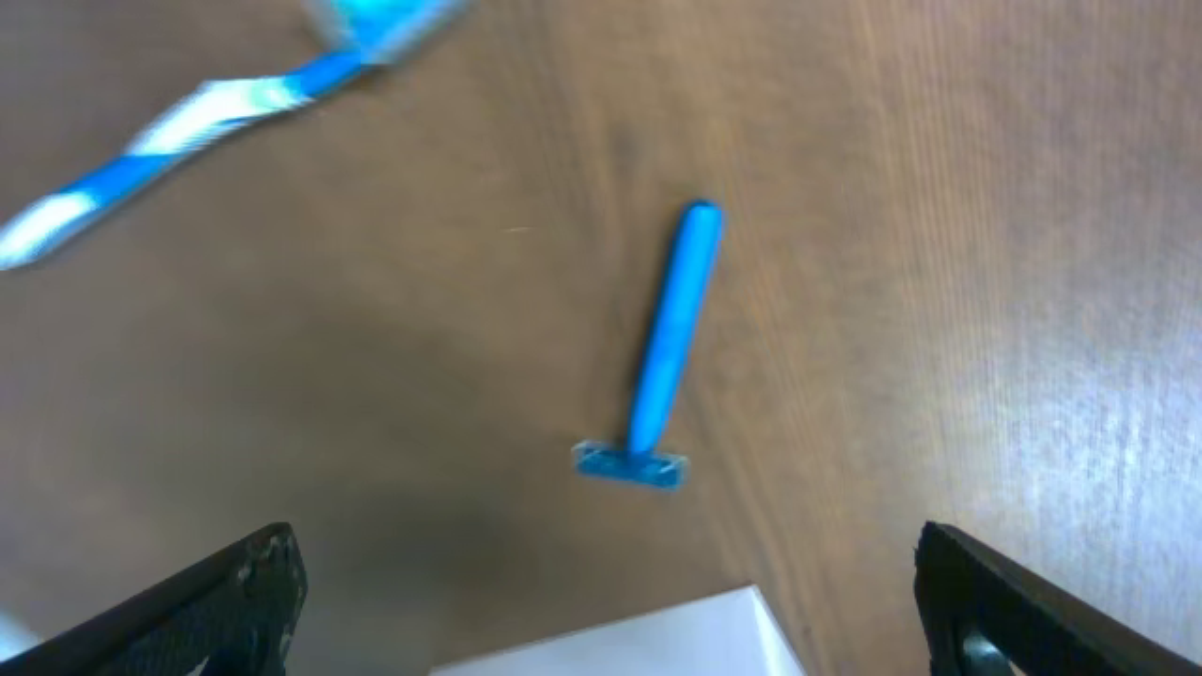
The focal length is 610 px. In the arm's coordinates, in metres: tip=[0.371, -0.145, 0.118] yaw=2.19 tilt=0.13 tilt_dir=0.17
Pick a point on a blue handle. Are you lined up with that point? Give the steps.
Blue handle: at (699, 237)
Spot straight below the gripper: (619, 242)
Offset right in the image ≈ 0.025 m
Offset up in the image ≈ 0.006 m
Image right, in the arm's axes = (cos(yaw), sin(yaw)) = (cos(2.19), sin(2.19)) = (-0.580, 0.814)
Image up, in the arm's axes = (-sin(yaw), cos(yaw)) = (-0.814, -0.580)
Move = offset right × image right + offset up × image up = 0.025 × (-0.580, 0.814) + 0.006 × (-0.814, -0.580) = (-0.019, 0.017) m
New position = tip + move = (0.371, -0.145) + (-0.019, 0.017) = (0.352, -0.128) m
Length of the move = √((-0.019)² + 0.017²) = 0.025 m
Lined up (within 0.02 m)? 0.025 ≥ 0.02, so no
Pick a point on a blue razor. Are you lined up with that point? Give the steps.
Blue razor: at (378, 29)
Spot straight below the gripper: (619, 242)
Offset right in the image ≈ -0.068 m
Offset up in the image ≈ 0.065 m
Image right, in the arm's axes = (cos(yaw), sin(yaw)) = (cos(2.19), sin(2.19)) = (-0.580, 0.814)
Image up, in the arm's axes = (-sin(yaw), cos(yaw)) = (-0.814, -0.580)
Move = offset right × image right + offset up × image up = -0.068 × (-0.580, 0.814) + 0.065 × (-0.814, -0.580) = (-0.013, -0.093) m
New position = tip + move = (0.371, -0.145) + (-0.013, -0.093) = (0.358, -0.238) m
Length of the move = √((-0.013)² + (-0.093)²) = 0.094 m
Lined up (within 0.02 m)? 0.094 ≥ 0.02, so no
